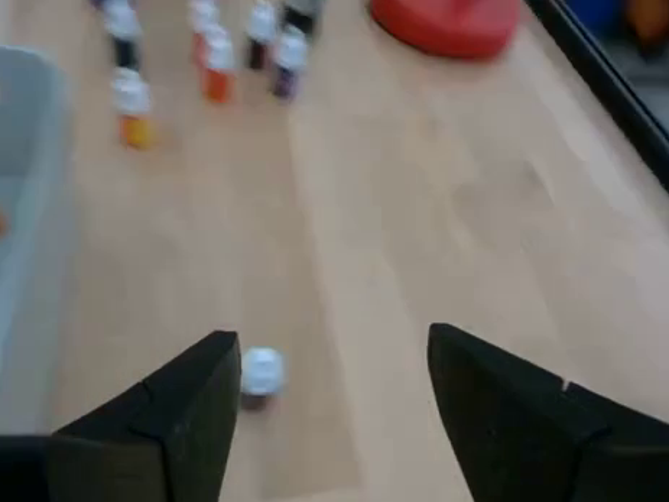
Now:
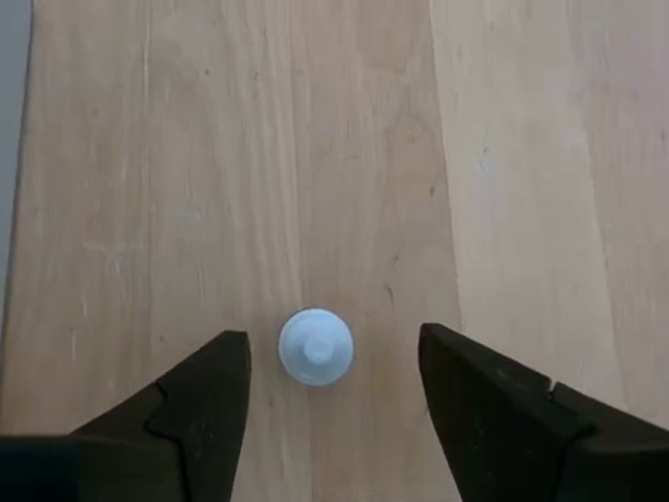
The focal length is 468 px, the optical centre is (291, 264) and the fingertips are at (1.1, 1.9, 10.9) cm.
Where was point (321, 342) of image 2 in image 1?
[270, 366]
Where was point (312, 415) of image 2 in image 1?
[256, 425]
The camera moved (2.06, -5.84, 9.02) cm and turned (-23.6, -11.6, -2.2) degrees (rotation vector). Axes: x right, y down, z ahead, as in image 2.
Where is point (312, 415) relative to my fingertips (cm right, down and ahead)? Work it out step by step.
Match in image 1: (256, 425)
Lens distortion: small
Corrected for the turn = (256, 425) rotated by (23.6, 11.6, 2.2) degrees = (350, 226)
Shift in y = 226 - 415 = -189 px
Pixels from centre = 226 - 264 = -38 px
Depth = (focal length * move down - pixels from centre * move ahead) / shift = (468 * (-5.84) - (-38) * 9.02) / (-189) = (-2733.12 - (-342.76)) / (-189) = -2390.36 / (-189) = 12.6 cm
Right of the camera = (x - centre x) * depth / focal length = (312 - 291) * 12.6 / 468 = 0.6 cm
Down from the camera = (y - centre y) * depth / focal length = (415 - 264) * 12.6 / 468 = 4.1 cm
From the fingertips = (right, down, depth) - fingertips = (0.6, 4.1, 12.6) - (1.1, 1.9, 10.9) = (-0.5, 2.2, 1.7) cm
Between the fingers? no
